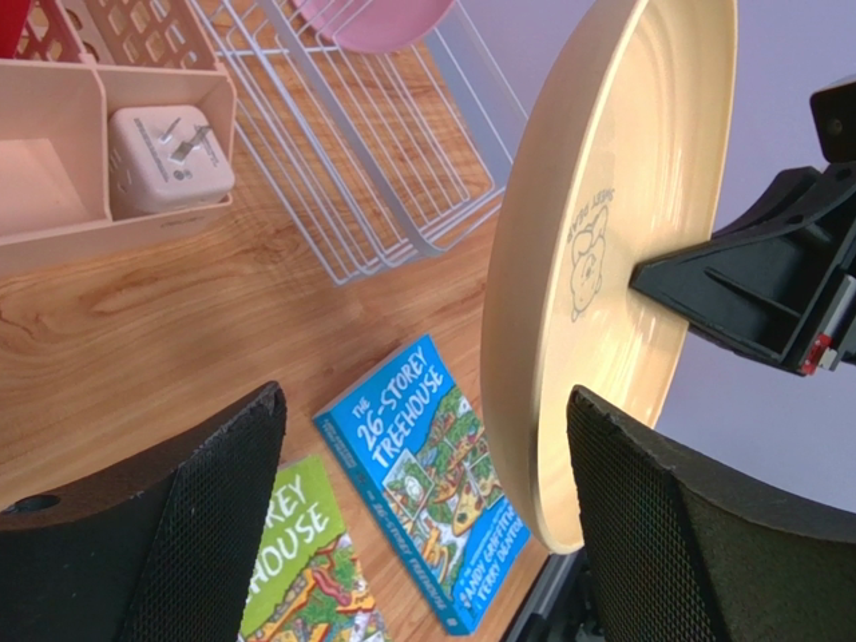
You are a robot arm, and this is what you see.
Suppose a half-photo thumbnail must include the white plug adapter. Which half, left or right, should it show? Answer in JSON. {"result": "left"}
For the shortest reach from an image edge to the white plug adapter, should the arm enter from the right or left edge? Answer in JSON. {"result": "left"}
